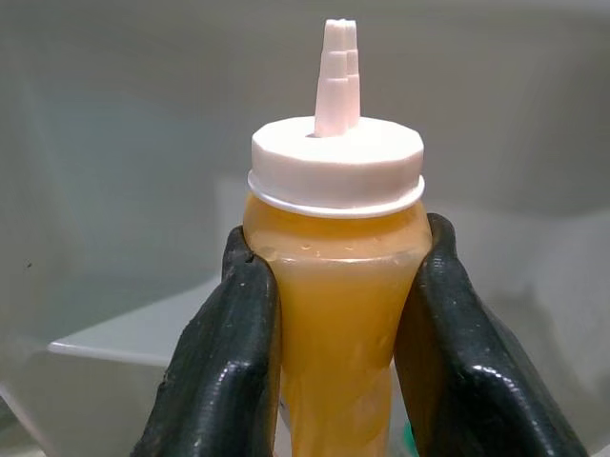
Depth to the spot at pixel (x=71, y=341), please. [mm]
217 mm

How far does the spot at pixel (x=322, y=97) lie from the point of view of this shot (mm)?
68 mm

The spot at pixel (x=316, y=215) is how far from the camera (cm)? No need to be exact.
7 cm

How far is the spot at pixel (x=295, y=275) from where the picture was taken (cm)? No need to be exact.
7 cm

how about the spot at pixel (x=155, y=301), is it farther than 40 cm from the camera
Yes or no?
No

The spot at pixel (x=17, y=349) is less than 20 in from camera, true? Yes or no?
Yes

